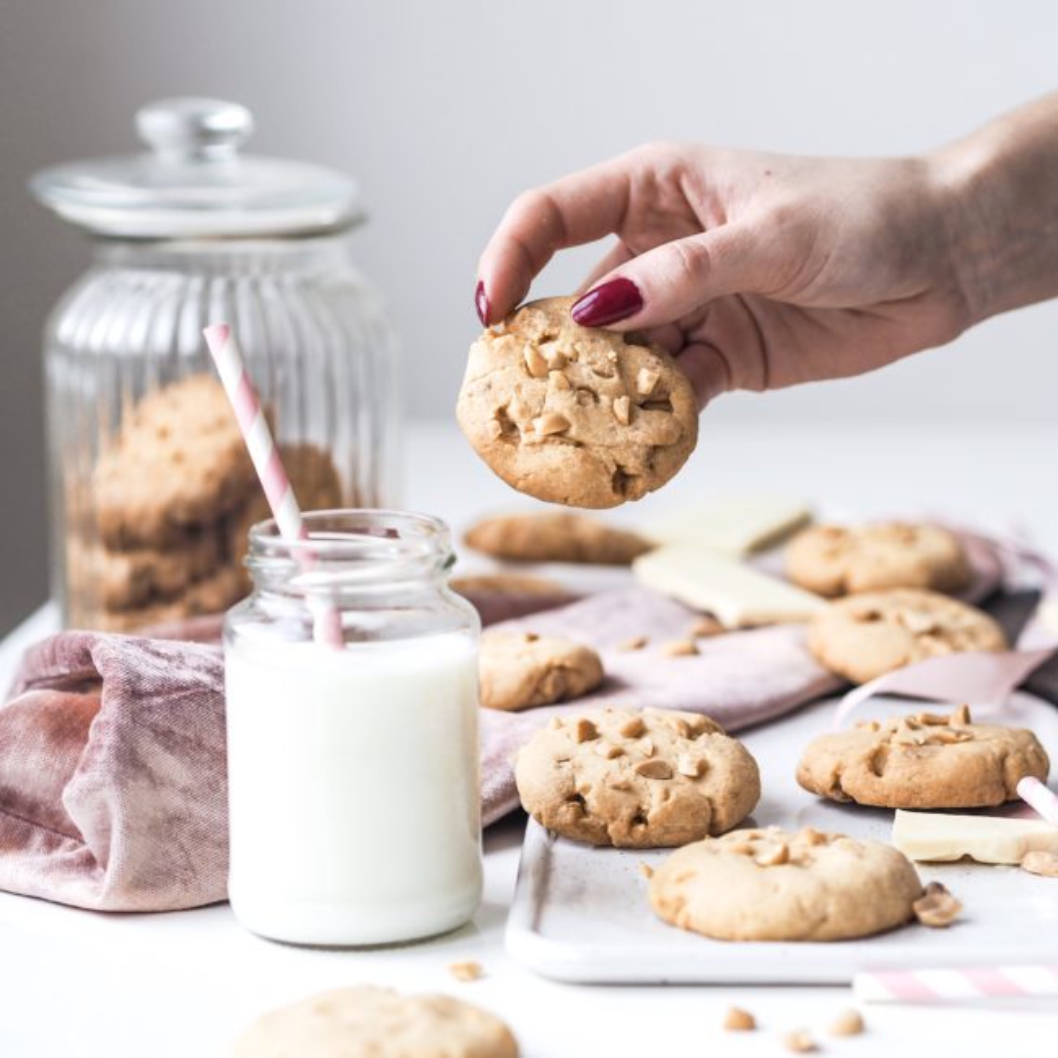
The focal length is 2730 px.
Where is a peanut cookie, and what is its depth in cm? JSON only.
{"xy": [786, 886], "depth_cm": 64.3}
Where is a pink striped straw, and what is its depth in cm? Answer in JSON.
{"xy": [267, 464], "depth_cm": 66.7}
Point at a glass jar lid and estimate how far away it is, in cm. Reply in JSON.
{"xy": [196, 183], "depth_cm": 90.4}
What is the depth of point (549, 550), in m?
0.98
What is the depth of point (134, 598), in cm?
88.1
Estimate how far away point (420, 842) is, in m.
0.66
